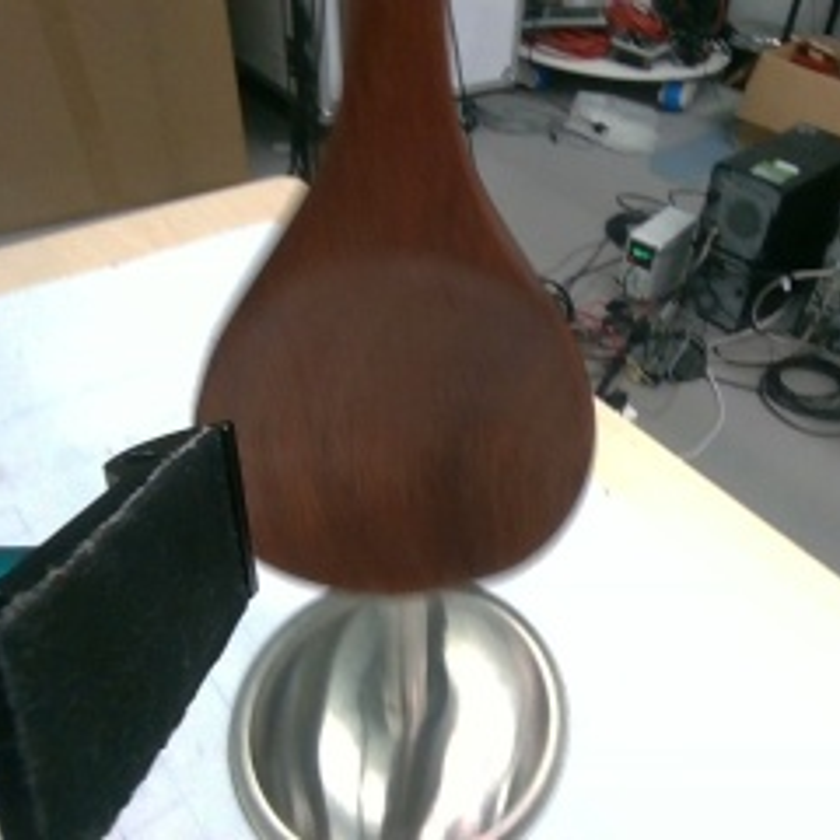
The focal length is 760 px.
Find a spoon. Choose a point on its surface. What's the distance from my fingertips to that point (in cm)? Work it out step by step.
Where the fingertips would meet: pixel (588, 463), depth ≈ 11.2 cm
Spoon: pixel (397, 386), depth ≈ 12.8 cm
Ahead = object depth − fingertip depth = 12.8 − 11.2 = 1.6 cm
Right of the fingertips ≈ -3.1 cm
Down from the fingertips ≈ -1.2 cm
Distance = √(ahead² + right² + down²) = √(1.6² + (-3.1)² + (-1.2)²) = 3.7 cm
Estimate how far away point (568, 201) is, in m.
2.200
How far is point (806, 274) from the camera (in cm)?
159.1
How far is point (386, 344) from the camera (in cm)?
12.2
